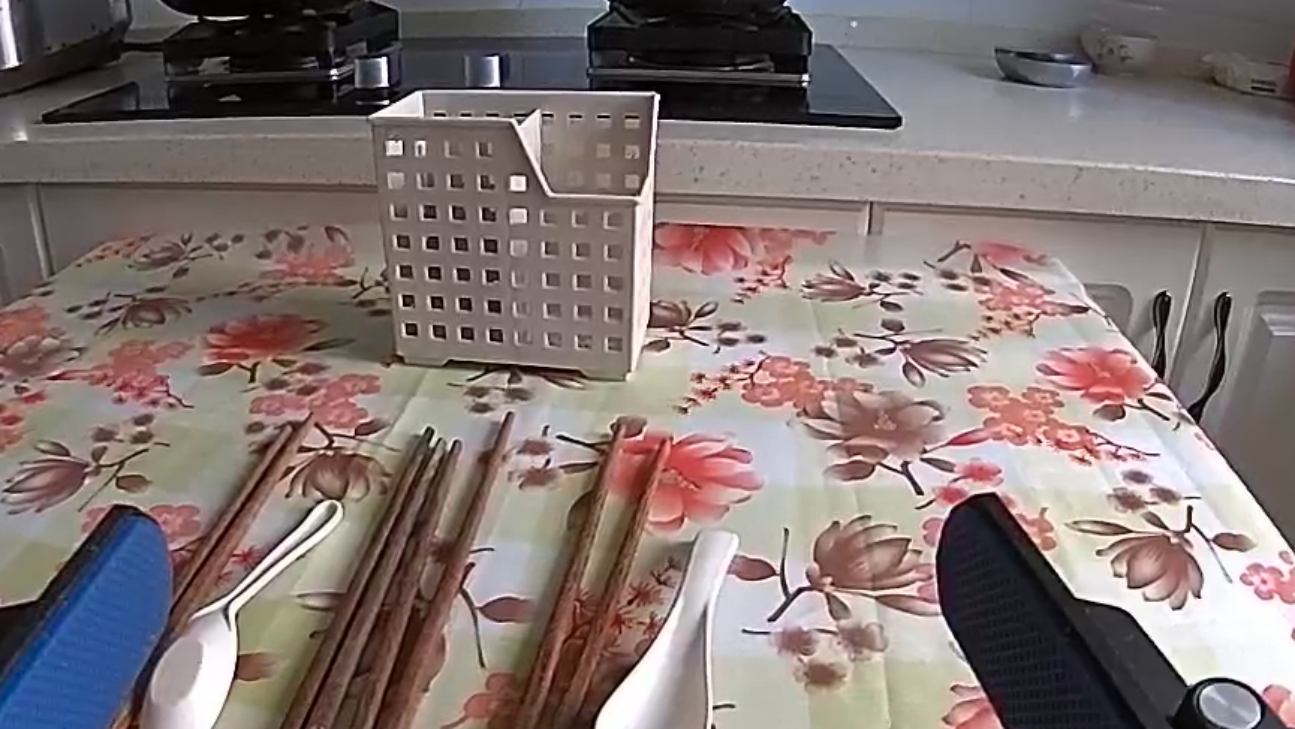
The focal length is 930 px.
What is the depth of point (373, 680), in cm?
29.6
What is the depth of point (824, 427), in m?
0.460
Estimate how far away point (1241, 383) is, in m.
0.659
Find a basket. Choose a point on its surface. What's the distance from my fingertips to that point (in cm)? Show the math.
Where the fingertips would meet: at (563, 511), depth ≈ 12.9 cm
Basket: at (512, 249), depth ≈ 50.1 cm
Forward = object depth - fingertip depth = 50.1 - 12.9 = 37.2 cm
Right of the fingertips ≈ -2.4 cm
Down from the fingertips ≈ -4.1 cm
Distance = √(forward² + right² + down²) = √(37.2² + (-2.4)² + (-4.1)²) = 37.5 cm
